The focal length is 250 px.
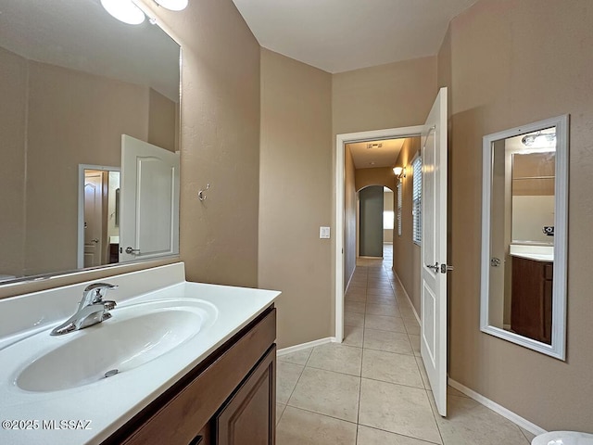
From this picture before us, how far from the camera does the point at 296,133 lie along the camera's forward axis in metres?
2.28

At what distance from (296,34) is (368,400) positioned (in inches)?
109

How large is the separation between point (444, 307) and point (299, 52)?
2299mm

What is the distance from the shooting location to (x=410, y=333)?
2.66m

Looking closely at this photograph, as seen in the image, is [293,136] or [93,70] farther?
[293,136]

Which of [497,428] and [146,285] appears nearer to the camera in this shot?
[146,285]

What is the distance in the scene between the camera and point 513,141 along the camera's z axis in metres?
1.53

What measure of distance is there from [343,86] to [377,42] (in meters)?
0.47

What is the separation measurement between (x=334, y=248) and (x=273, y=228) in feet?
2.20

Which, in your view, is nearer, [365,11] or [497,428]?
[497,428]

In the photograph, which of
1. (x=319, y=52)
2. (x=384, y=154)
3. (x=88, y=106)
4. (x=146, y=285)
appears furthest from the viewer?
(x=384, y=154)

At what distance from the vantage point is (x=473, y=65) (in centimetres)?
169

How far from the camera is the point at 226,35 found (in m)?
1.65

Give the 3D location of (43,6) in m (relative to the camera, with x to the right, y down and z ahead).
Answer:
(-0.81, -0.69, 0.79)

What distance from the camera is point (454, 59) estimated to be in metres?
1.83

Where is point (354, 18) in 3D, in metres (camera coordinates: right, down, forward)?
(0.43, -1.51, 1.82)

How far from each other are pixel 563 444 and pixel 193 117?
215cm

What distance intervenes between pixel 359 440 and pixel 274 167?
1.95 m

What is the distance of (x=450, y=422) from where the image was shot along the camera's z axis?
1.49 metres

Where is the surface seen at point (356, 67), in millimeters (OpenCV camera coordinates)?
(572, -1485, 2367)

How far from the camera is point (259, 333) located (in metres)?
0.94

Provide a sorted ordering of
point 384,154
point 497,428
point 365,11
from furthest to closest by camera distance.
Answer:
point 384,154 → point 365,11 → point 497,428

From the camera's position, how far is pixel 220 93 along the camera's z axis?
5.20 feet
